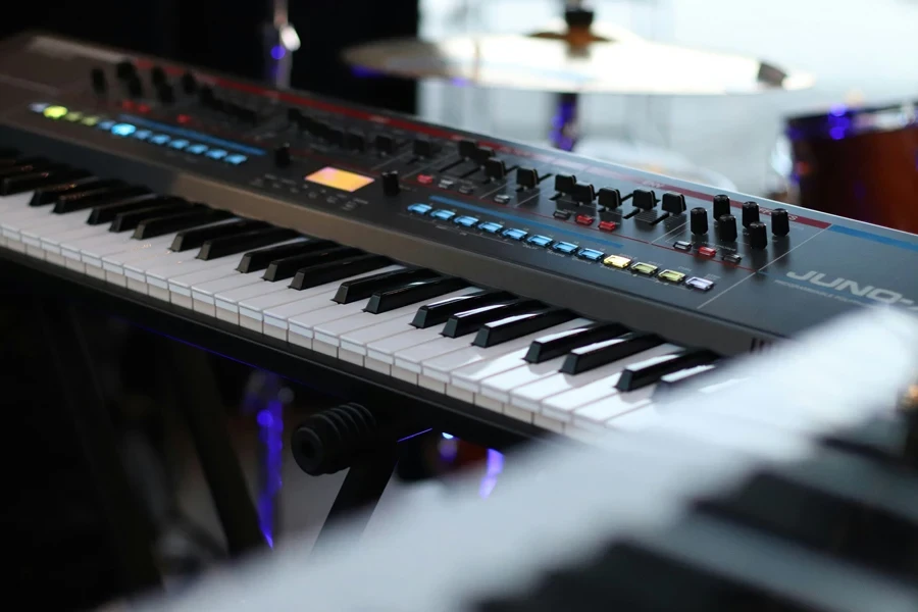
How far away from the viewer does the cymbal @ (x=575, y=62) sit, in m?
Around 1.600 m.
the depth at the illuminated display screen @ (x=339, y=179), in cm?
Approximately 129.8 cm.
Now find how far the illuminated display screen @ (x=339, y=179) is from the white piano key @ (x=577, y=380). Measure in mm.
The distance is about 335 mm.
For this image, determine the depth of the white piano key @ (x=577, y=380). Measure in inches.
Roughly 41.2 in from the viewpoint.
